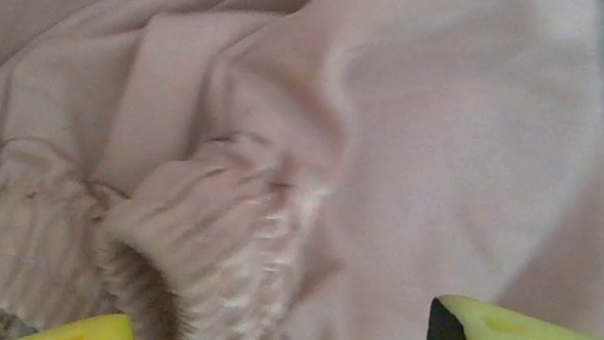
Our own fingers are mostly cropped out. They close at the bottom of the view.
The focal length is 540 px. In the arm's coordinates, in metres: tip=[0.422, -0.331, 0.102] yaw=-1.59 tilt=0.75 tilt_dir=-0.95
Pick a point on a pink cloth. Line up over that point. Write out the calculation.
Pink cloth: pixel (238, 72)
Going straight down, the gripper lands at: (211, 289)
Gap right in the image ≈ 0.023 m
Gap up in the image ≈ 0.047 m
Image right, in the arm's axes = (cos(yaw), sin(yaw)) = (cos(-1.59), sin(-1.59)) = (-0.019, -1.000)
Image up, in the arm's axes = (-sin(yaw), cos(yaw)) = (1.000, -0.019)
Move = gap right × image right + gap up × image up = 0.023 × (-0.019, -1.000) + 0.047 × (1.000, -0.019) = (0.047, -0.024) m
New position = tip + move = (0.422, -0.331) + (0.047, -0.024) = (0.469, -0.355) m
Length of the move = √(0.047² + (-0.024)²) = 0.053 m
Lined up already (within 0.02 m)? 0.053 ≥ 0.02, so no
